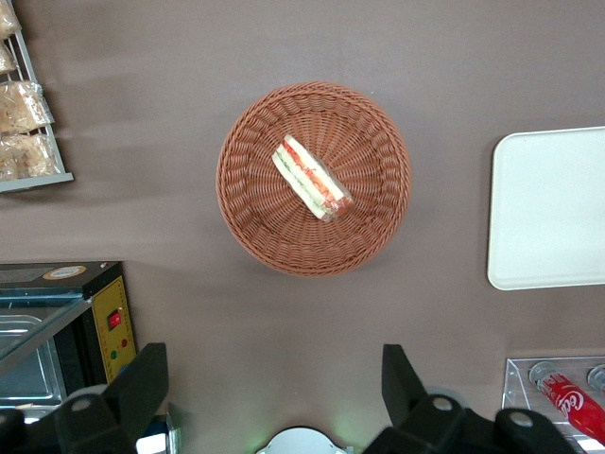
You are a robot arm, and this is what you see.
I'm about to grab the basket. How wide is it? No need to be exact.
29 cm or so.
